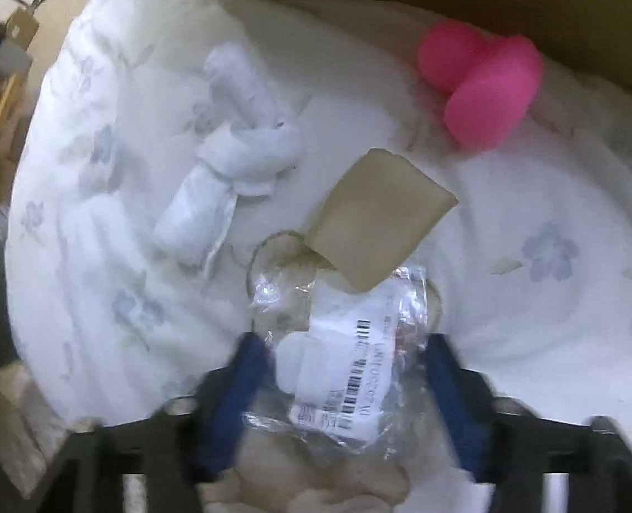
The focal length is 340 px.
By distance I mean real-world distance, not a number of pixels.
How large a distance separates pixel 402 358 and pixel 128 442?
8.5 centimetres

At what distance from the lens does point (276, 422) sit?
11.4 centimetres

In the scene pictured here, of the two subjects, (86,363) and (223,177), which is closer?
(223,177)

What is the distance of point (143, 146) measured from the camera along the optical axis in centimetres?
14.4

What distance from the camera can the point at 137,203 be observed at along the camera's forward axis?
0.466 ft

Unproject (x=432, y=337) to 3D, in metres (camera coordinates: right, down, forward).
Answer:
(0.037, 0.026, 0.103)

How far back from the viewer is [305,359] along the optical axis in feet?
0.346

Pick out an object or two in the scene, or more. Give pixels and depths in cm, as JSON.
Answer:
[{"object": "brown card tag", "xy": [381, 219], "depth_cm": 10.2}, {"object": "barcode label", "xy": [348, 369], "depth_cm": 10.2}, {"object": "knotted white cloth", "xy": [232, 159], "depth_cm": 11.3}]

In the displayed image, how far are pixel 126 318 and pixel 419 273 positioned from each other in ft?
0.412

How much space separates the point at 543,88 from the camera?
0.103 metres

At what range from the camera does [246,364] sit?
3.82 inches

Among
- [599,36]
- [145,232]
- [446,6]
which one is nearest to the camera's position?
[599,36]

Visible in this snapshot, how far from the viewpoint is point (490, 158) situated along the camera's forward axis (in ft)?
0.359

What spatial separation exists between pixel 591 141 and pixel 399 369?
4.66 inches

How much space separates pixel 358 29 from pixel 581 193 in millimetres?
113

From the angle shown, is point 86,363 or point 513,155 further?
point 86,363

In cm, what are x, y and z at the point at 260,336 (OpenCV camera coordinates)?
(-1.9, 2.7, 11.1)

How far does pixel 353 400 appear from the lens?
0.101 metres
